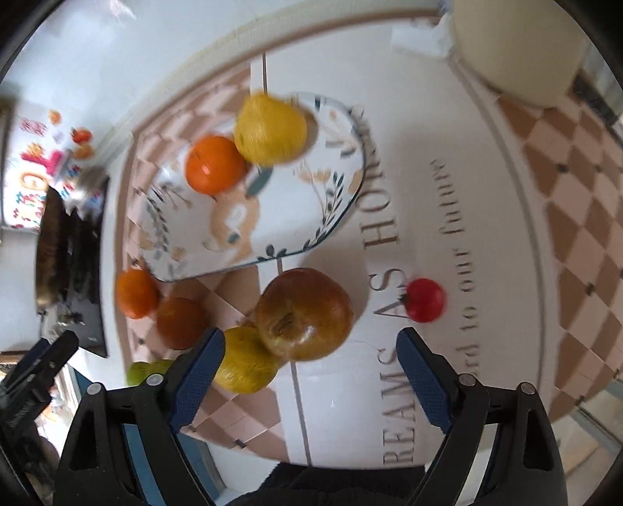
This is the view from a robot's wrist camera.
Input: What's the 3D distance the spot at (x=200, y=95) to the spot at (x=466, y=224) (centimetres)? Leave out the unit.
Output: 39.7
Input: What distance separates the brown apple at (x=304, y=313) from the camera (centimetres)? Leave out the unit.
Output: 14.1
